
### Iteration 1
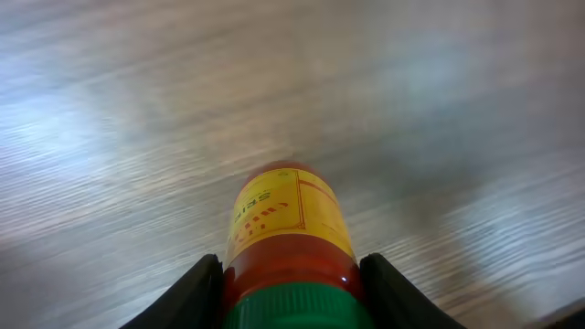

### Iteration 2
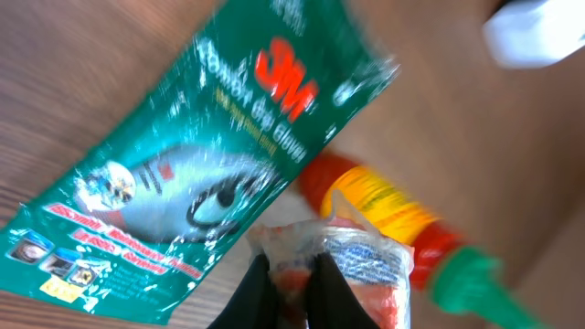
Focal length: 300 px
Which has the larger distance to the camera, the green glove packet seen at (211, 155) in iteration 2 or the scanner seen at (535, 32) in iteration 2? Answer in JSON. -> {"estimate": "scanner"}
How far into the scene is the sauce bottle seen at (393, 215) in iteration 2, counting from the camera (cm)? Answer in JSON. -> {"estimate_cm": 20.6}
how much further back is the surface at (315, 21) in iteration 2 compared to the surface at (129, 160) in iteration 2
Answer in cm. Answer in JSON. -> {"estimate_cm": 2.9}
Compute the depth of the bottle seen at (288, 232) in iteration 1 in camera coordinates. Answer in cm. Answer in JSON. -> {"estimate_cm": 8.7}
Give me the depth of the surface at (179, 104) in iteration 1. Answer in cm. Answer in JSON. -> {"estimate_cm": 24.0}
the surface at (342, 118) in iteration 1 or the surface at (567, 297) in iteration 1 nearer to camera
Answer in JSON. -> {"estimate": "surface at (342, 118) in iteration 1"}
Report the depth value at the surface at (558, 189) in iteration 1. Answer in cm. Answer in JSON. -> {"estimate_cm": 35.9}
